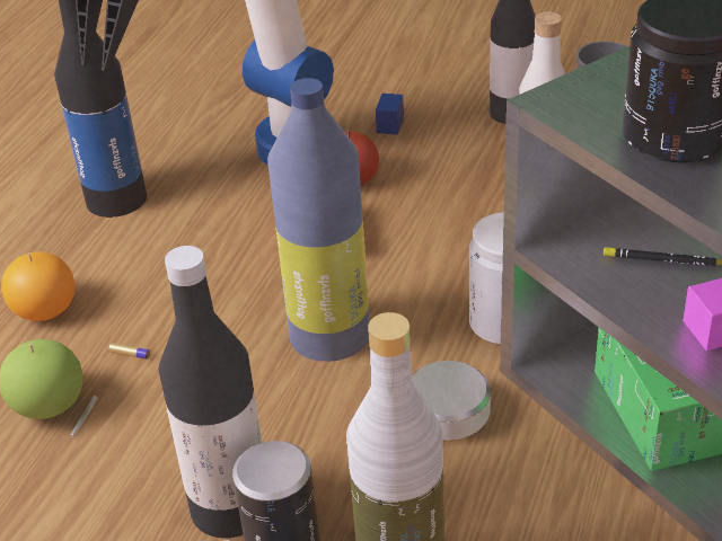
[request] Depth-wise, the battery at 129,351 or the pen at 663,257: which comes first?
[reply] pen
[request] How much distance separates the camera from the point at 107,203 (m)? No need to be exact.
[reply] 1.5
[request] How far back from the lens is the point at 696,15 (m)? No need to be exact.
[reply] 0.9
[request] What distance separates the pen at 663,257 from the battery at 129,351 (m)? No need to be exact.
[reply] 0.6
